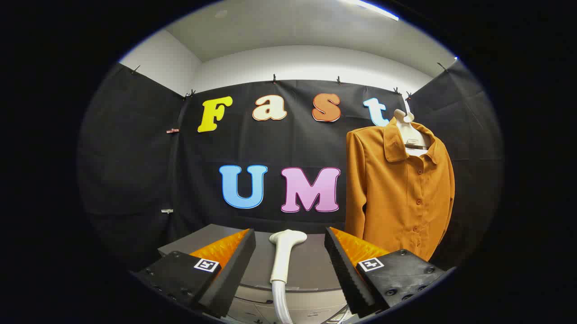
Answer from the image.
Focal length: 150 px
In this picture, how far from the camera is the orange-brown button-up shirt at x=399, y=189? approximately 316 millimetres
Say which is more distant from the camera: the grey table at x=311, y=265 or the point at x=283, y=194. the point at x=283, y=194
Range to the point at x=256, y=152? approximately 911 millimetres
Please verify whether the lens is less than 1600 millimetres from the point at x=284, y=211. yes
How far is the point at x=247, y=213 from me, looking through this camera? approximately 902 millimetres
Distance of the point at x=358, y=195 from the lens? approximately 342 millimetres
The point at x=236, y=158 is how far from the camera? approximately 909 millimetres
